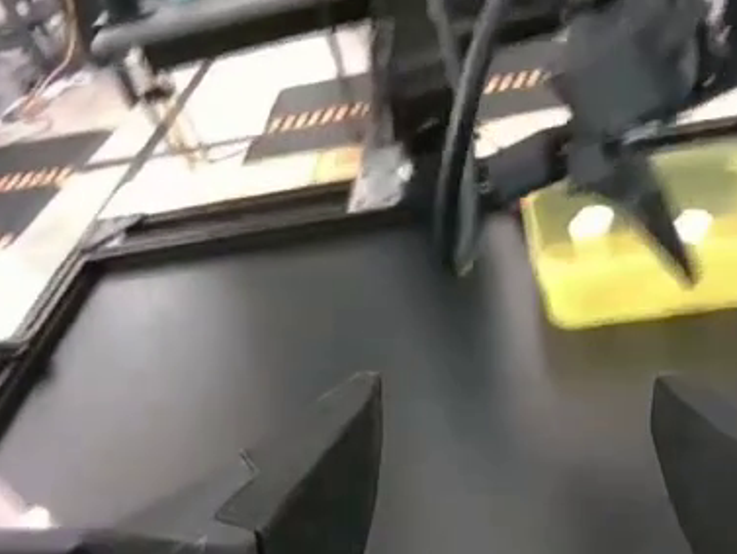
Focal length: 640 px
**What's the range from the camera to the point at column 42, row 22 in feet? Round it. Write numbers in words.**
thirteen feet

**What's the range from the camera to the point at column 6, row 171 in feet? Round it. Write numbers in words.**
eleven feet

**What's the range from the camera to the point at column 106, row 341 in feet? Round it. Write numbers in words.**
two feet

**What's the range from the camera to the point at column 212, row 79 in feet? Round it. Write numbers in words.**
twelve feet

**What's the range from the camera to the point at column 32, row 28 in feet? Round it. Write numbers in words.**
thirteen feet

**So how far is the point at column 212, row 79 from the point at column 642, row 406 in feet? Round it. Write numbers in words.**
twelve feet

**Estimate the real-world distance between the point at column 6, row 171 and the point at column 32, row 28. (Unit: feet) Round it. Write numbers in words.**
four feet

